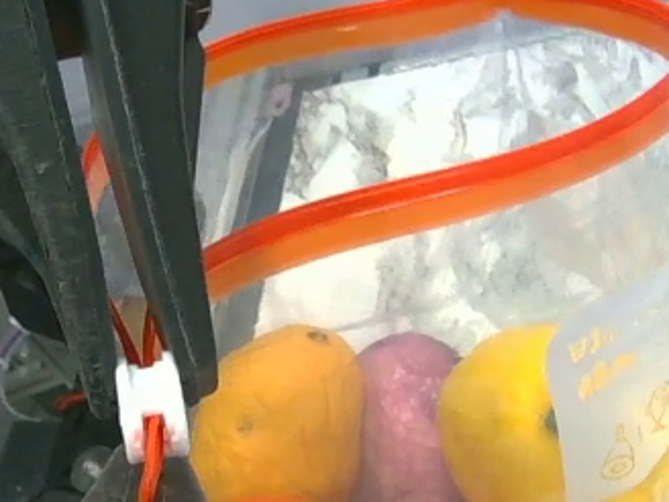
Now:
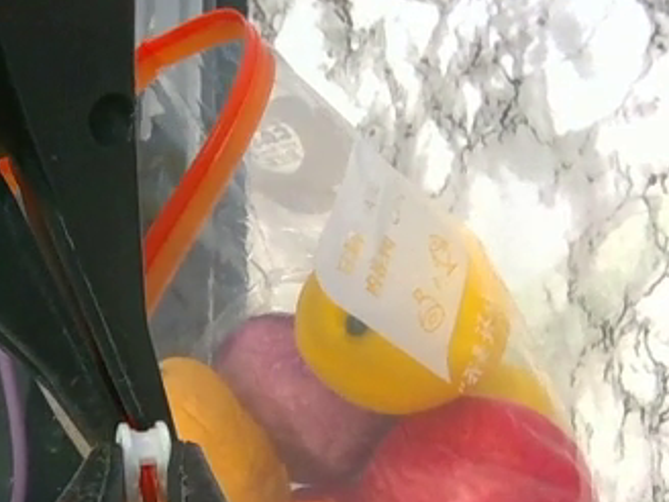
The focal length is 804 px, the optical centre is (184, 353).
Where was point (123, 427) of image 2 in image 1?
moved
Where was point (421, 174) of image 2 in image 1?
[432, 312]
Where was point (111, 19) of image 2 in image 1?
moved
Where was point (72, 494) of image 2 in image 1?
on the gripper
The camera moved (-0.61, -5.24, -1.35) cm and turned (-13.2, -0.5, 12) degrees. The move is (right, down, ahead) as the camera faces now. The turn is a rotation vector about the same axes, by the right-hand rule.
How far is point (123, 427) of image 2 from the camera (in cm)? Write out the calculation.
Same point in image 1: it moved, so can't triangulate
Depth ≈ 15.3 cm
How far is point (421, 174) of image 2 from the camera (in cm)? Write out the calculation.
Same point in image 1: (432, 312)
Lens distortion: small
With the camera's turn undone = (432, 312) rotated by (13.2, 0.5, -12) degrees = (417, 66)
Parallax in y = 66 − 174 = -108 px
Pixels from centre = 66 − 353 = -287 px
Depth = (focal length × move down − pixels from centre × move ahead) ÷ parallax = (804 × (-5.24) − (-287) × (-1.35)) ÷ (-108) = (-4212.96 − 387.45) ÷ (-108) = -4600.41 ÷ (-108) = 42.6 cm
